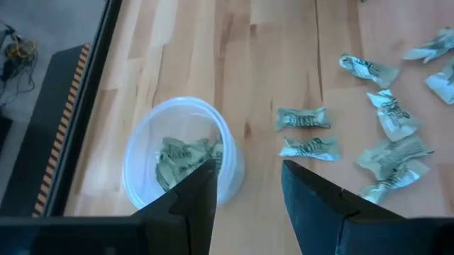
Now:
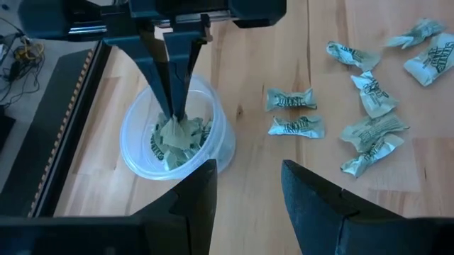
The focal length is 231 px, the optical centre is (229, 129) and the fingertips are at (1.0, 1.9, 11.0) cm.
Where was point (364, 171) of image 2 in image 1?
[384, 199]
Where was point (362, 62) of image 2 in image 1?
[379, 77]
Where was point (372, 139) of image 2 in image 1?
[393, 164]
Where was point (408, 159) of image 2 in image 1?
[433, 188]
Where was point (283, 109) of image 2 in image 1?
[294, 129]
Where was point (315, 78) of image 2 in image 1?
[327, 94]
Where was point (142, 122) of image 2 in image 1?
[145, 148]
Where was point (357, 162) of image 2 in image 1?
[377, 190]
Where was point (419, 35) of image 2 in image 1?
[442, 46]
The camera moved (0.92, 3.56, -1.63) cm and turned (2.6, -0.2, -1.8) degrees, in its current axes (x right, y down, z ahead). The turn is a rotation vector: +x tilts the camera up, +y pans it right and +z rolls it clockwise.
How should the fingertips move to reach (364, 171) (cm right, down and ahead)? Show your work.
In image 1: (384, 199)
Lens distortion: small
Without the rotation = (384, 199) rotated by (-2.6, 0.2, 1.8) degrees = (385, 216)
Parallax in y = 216 - 171 = 45 px
Pixels from centre = 216 - 129 = 87 px
Depth = (focal length · move down - pixels from centre · move ahead) / parallax = (231 · 3.56 - 87 · (-1.63)) / 45 = (822.36 - (-141.81)) / 45 = 964.17 / 45 = 21.4 cm
Right of the camera ≈ 12.7 cm
Down from the camera ≈ 3.9 cm
Offset = (right, down, depth) - fingertips = (12.7, 3.9, 21.4) - (1.0, 1.9, 11.0) = (11.7, 2.0, 10.4) cm
Between the fingers? no
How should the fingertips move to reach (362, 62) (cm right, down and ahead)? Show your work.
In image 1: (379, 77)
Lens distortion: small
Without the rotation = (379, 77) rotated by (-2.6, 0.2, 1.8) degrees = (380, 93)
Parallax in y = 93 - 62 = 31 px
Pixels from centre = 93 - 129 = -36 px
Depth = (focal length · move down - pixels from centre · move ahead) / parallax = (231 · 3.56 - (-36) · (-1.63)) / 31 = (822.36 - 58.68) / 31 = 763.68 / 31 = 24.6 cm
Right of the camera ≈ 14.4 cm
Down from the camera ≈ -7.2 cm
Offset = (right, down, depth) - fingertips = (14.4, -7.2, 24.6) - (1.0, 1.9, 11.0) = (13.4, -9.1, 13.6) cm
Between the fingers? no
